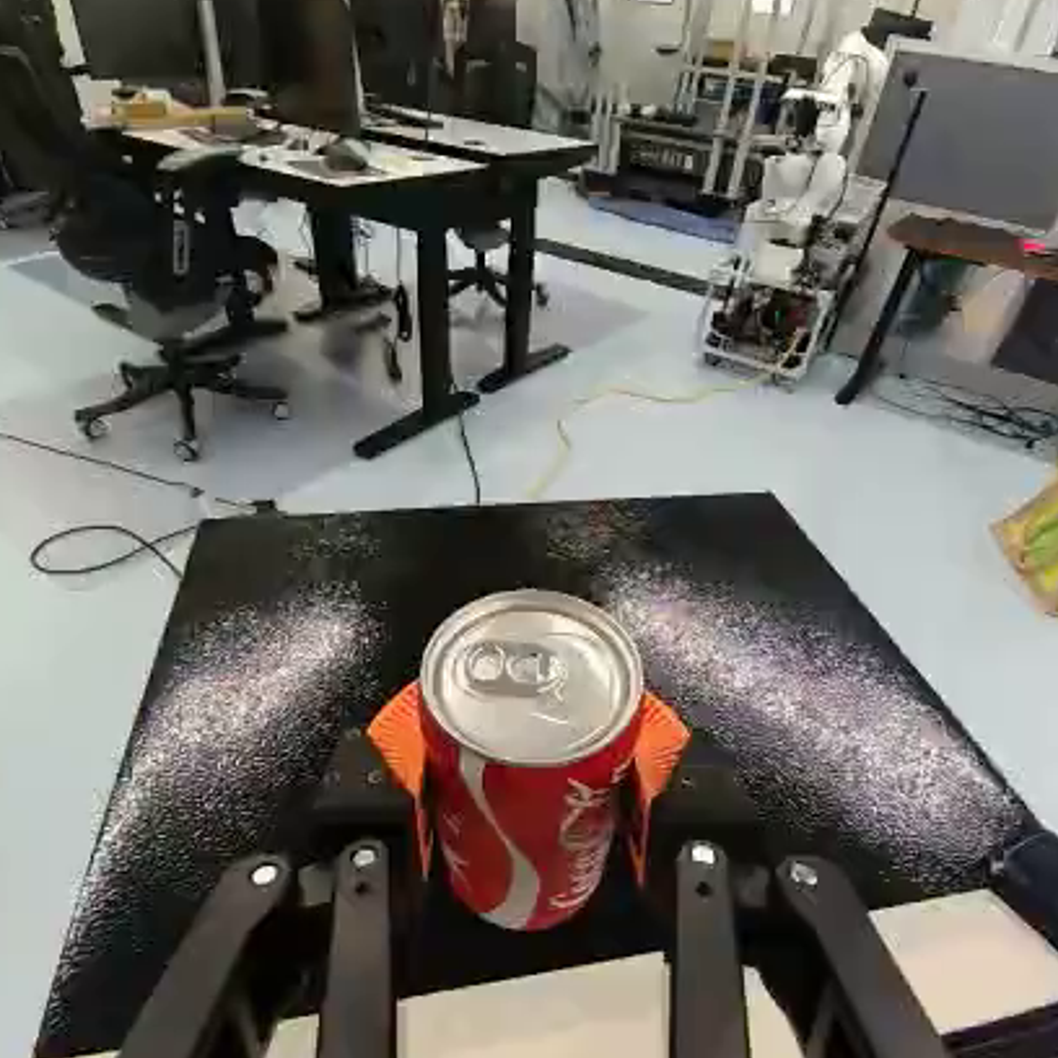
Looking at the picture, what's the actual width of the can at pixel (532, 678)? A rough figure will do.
approximately 5 cm
